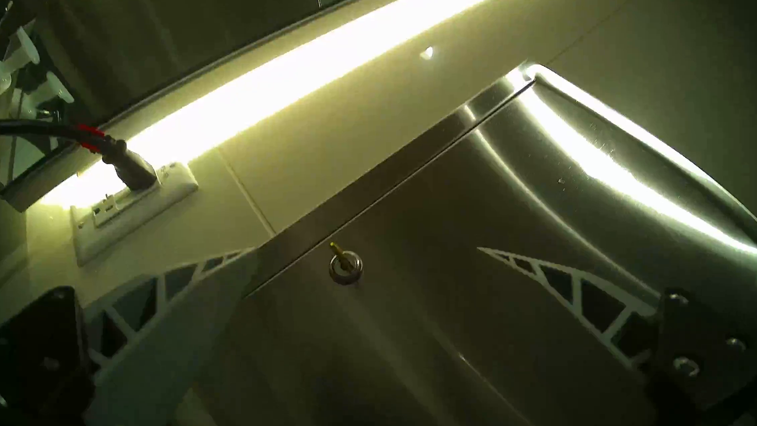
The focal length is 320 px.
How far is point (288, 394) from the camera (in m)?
0.174
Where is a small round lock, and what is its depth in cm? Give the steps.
Position in the image: (346, 265)
Opposite edges: (345, 285), (346, 250)
Size in pixels = √((346 - 345)² + (285 - 250)²) = 35 px
True size ≈ 2.2 cm
Distance from the camera = focal length × true size / size in pixels = 320 × 2.2 / 35 = 20.1 cm
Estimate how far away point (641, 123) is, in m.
0.281
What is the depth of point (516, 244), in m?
0.219
